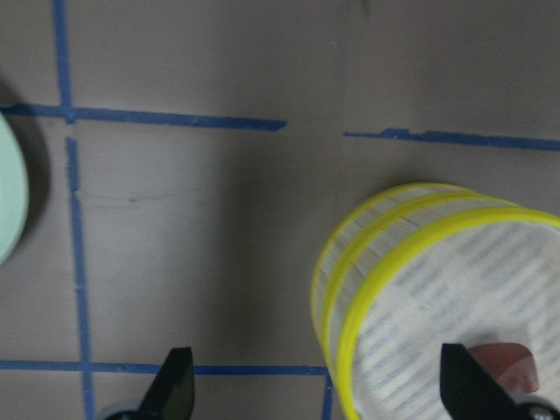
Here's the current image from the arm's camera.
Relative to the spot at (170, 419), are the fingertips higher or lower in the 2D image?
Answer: higher
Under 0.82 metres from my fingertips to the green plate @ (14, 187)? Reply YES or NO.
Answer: YES
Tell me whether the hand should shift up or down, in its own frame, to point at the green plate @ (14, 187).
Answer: up
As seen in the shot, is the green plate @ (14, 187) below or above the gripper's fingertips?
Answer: above
